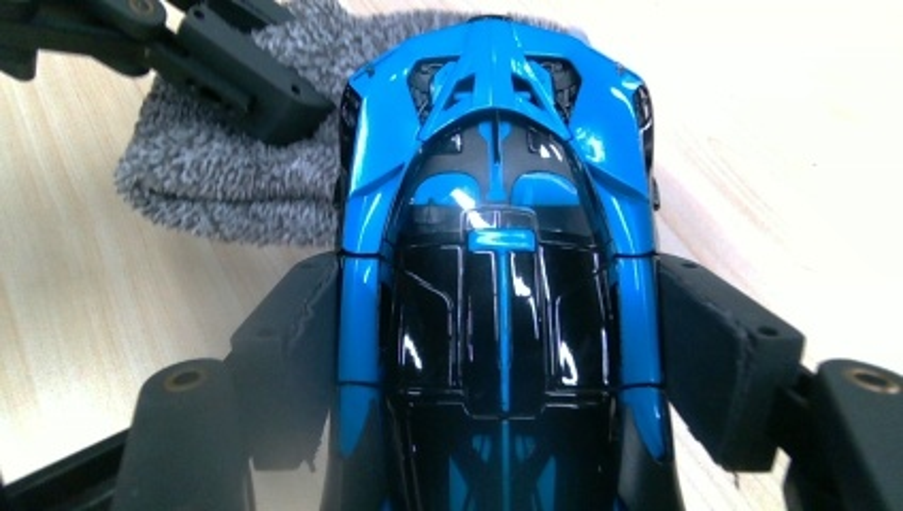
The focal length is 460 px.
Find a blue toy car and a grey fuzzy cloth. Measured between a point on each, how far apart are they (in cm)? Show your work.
Blue toy car: pixel (499, 414), depth ≈ 7.2 cm
Grey fuzzy cloth: pixel (231, 188), depth ≈ 12.8 cm
Difference across the image ≈ 8.1 cm
Depth difference = 12.8 - 7.2 = 5.6 cm
Distance = √(difference across the image² + depth difference²) = √(8.1² + 5.6²) = 9.8 cm
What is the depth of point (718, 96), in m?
0.24
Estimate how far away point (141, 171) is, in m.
0.12
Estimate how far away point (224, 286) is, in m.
0.20
